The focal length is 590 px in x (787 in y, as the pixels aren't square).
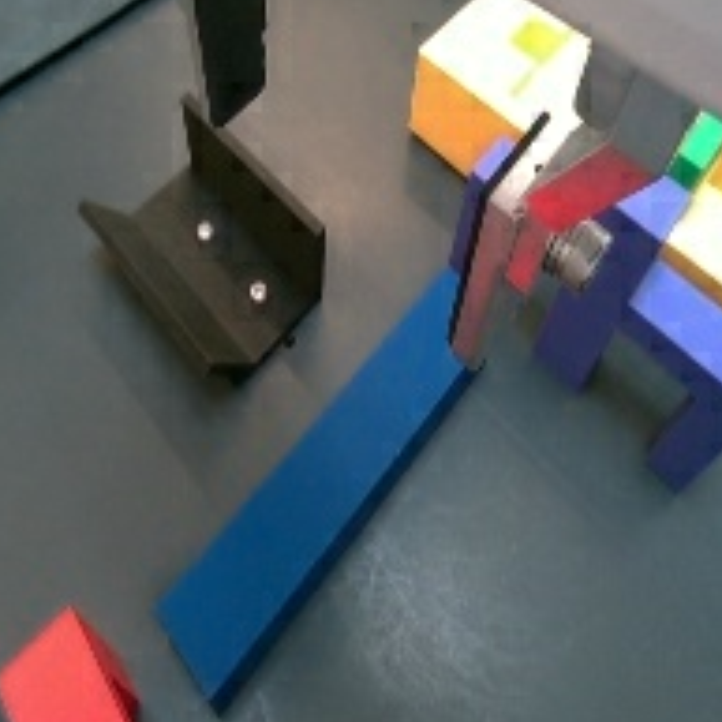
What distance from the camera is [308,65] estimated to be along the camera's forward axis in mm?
445

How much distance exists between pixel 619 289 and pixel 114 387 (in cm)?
26.8

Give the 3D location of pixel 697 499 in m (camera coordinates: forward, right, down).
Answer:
(0.325, 0.177, 0.054)

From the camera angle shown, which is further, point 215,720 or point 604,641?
point 604,641

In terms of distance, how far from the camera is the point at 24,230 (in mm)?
362

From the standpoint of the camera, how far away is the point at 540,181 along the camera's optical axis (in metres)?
0.107

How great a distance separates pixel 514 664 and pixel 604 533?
7.2 centimetres

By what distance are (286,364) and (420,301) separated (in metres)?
0.082

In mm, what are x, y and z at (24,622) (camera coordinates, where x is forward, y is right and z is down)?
(269, -161, 94)

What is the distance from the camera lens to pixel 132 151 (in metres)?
0.396

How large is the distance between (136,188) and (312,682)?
262 mm

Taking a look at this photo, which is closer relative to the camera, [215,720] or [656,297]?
[215,720]

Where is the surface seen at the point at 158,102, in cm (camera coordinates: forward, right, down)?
(41.7, -15.1, -14.5)

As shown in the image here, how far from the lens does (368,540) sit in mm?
300

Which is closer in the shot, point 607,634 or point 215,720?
point 215,720

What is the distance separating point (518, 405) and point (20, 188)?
33.9 centimetres

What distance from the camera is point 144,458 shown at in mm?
307

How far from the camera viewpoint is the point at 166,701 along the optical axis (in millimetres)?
263

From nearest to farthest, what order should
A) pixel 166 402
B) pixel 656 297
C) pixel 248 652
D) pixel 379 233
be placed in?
pixel 248 652 < pixel 656 297 < pixel 166 402 < pixel 379 233

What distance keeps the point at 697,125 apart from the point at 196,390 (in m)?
0.291

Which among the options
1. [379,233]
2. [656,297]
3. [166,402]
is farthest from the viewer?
[379,233]

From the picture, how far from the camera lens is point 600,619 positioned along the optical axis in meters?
0.295

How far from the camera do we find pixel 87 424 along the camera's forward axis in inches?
12.27
